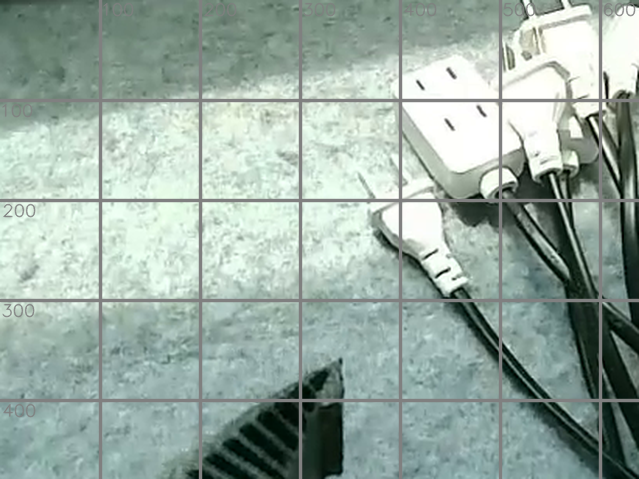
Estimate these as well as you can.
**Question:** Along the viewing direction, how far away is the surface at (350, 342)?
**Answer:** approx. 21.8 cm

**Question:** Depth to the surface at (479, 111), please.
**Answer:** approx. 23.1 cm

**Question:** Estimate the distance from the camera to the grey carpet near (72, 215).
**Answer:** approx. 26.0 cm

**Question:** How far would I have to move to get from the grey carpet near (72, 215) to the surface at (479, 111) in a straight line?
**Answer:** approx. 14.7 cm

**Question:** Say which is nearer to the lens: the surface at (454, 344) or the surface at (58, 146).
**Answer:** the surface at (454, 344)

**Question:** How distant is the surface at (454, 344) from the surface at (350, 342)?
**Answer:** approx. 3.2 cm

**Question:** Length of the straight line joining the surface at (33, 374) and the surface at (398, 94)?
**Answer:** approx. 15.0 cm

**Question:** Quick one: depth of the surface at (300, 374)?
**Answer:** approx. 21.5 cm

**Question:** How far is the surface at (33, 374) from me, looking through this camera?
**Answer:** approx. 23.0 cm

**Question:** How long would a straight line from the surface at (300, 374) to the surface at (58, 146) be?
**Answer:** approx. 13.5 cm

